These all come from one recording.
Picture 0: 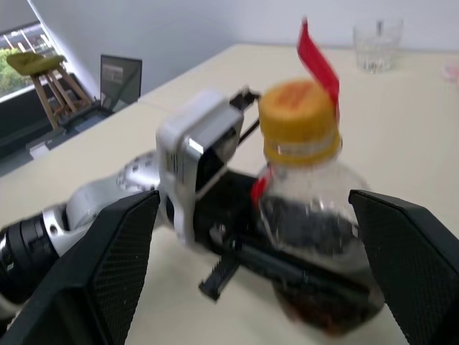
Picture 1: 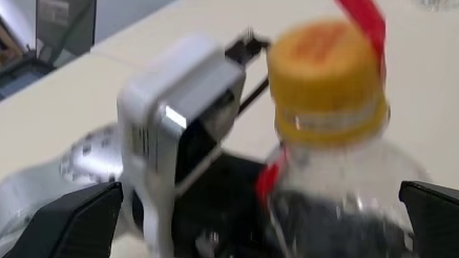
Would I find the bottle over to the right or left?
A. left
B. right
B

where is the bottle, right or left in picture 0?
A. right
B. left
A

